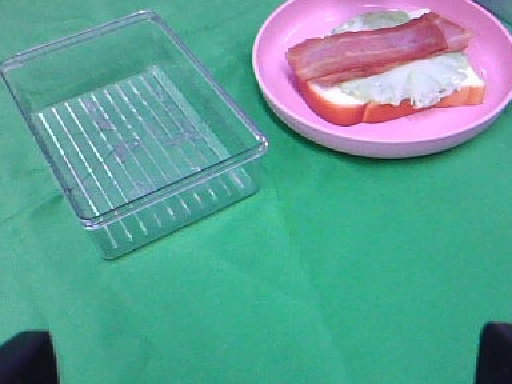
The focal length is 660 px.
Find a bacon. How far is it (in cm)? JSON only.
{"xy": [334, 59], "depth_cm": 51.7}
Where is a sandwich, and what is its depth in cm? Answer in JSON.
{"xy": [390, 63], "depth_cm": 51.8}
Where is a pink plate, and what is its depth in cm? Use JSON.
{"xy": [322, 8], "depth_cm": 58.8}
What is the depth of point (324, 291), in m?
0.419
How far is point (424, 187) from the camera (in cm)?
47.3
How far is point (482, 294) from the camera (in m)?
0.415
